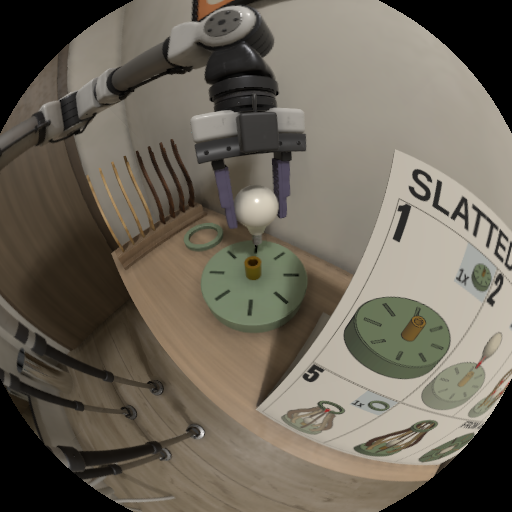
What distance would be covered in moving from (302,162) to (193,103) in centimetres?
34.7

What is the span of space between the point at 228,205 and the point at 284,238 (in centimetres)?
24.9

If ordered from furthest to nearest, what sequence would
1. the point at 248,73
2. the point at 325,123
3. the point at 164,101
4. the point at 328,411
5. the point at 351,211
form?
the point at 164,101
the point at 351,211
the point at 325,123
the point at 328,411
the point at 248,73

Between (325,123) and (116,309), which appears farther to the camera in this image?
(116,309)

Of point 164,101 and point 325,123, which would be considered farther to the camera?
point 164,101

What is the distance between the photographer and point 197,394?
2.186 ft

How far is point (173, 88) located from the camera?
0.293 meters

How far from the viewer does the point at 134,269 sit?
35.8cm

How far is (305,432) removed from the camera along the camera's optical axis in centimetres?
12.5

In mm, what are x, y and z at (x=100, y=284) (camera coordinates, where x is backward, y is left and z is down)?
(-838, 1094, 200)

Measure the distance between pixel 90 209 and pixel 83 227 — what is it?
115mm

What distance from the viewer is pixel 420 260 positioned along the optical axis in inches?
2.64

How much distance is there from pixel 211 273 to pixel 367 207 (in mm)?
302

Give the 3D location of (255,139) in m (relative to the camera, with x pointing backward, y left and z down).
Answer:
(-0.116, 0.000, -0.094)

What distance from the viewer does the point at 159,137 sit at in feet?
1.586

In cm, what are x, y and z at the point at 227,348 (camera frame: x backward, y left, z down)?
(-23.6, 4.4, 14.4)

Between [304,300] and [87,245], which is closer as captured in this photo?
[304,300]

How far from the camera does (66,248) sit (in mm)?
559

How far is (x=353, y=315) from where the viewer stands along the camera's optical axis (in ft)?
0.310

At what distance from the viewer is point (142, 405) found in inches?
21.86

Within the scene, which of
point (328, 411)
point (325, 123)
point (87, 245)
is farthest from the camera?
point (87, 245)

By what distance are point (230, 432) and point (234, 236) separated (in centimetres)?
93.7

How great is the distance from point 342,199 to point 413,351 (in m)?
0.256
